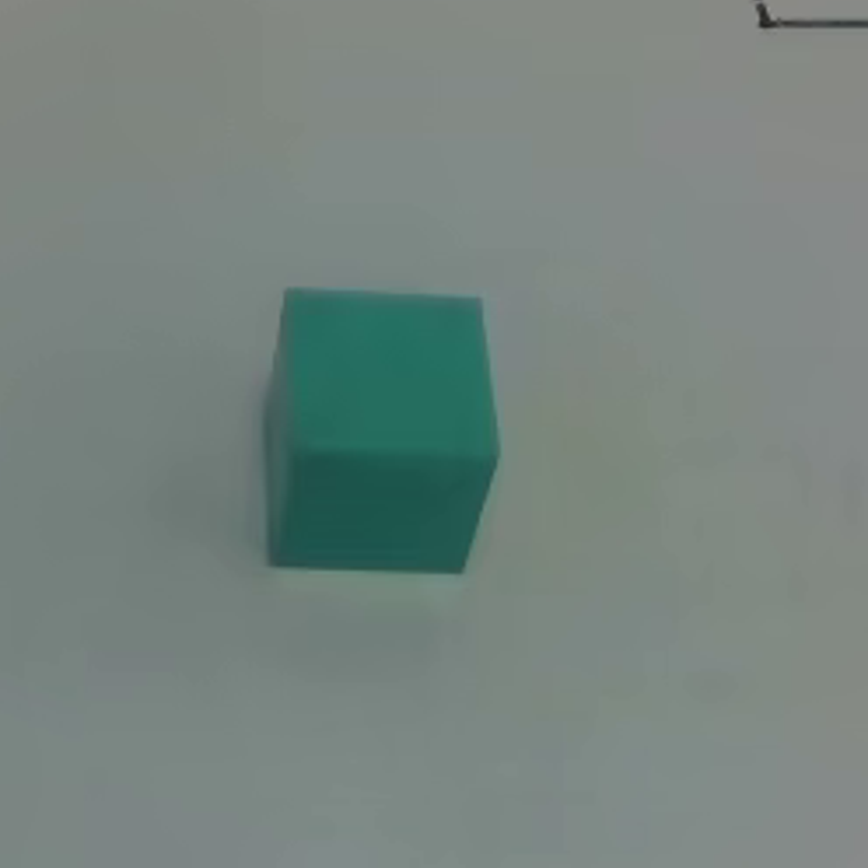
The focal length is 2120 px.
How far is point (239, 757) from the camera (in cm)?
40.2
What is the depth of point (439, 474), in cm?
40.0
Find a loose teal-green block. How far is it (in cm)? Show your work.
Pixel: (379, 432)
Edges: (383, 295), (383, 572)
Size in pixels = 572 − 295 = 277 px
Physical size ≈ 5.5 cm
Distance = focal length × physical size / size in pixels = 2120 × 5.5 / 277 = 42.1 cm
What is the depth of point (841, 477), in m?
0.46
